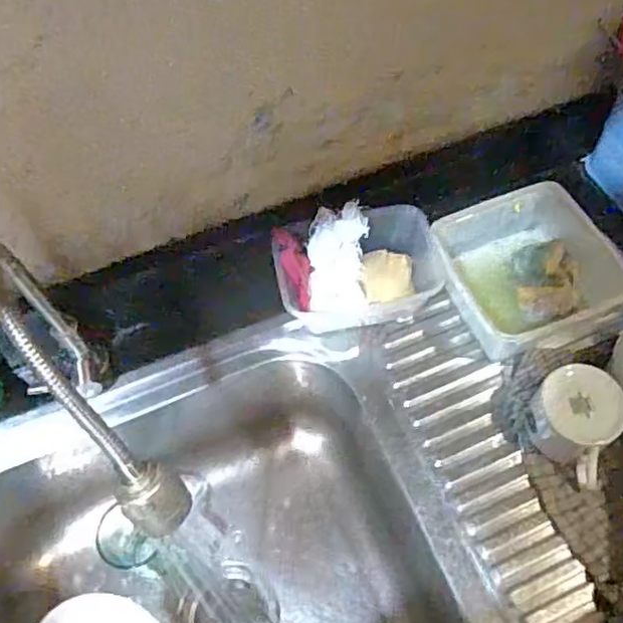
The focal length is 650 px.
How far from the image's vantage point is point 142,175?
632 mm

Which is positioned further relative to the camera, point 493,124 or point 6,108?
point 493,124

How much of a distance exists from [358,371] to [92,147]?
1.153 feet

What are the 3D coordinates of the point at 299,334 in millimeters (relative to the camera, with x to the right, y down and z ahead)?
(-13, 26, 744)

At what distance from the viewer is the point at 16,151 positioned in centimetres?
56.1

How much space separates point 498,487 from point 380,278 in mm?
256

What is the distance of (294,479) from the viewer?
2.784ft

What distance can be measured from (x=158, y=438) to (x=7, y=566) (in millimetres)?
220

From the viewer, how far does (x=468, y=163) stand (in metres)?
0.766

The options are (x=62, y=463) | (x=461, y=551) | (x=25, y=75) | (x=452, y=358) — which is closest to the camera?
(x=25, y=75)

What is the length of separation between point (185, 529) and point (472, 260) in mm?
485

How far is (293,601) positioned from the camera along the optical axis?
2.558 ft

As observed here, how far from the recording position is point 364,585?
0.779 m

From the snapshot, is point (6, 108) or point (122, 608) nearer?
point (6, 108)

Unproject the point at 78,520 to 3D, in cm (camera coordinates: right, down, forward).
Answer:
(-28.7, 25.8, 81.6)

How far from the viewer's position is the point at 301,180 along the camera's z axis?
2.325ft

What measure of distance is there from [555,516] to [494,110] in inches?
17.55

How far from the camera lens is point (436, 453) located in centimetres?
66.2

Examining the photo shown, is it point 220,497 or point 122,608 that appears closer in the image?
point 122,608

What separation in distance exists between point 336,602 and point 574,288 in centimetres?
45.9

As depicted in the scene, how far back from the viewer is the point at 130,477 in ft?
1.675

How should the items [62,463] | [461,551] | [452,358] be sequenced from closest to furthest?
[461,551] < [452,358] < [62,463]

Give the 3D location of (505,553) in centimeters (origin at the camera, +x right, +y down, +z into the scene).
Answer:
(18.5, 22.9, 60.9)
